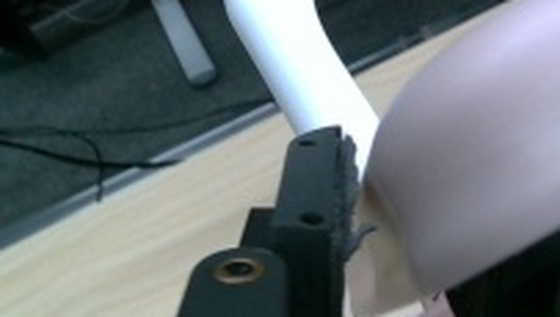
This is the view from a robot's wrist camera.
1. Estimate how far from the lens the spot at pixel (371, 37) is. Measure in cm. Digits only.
143.9
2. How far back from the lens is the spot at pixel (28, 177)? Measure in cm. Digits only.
141.2
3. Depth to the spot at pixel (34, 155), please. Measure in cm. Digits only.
145.2
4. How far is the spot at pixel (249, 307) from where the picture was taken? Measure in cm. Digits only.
6.6
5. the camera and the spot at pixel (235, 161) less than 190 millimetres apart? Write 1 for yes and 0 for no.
0
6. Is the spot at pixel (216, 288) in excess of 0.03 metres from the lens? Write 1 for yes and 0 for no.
1
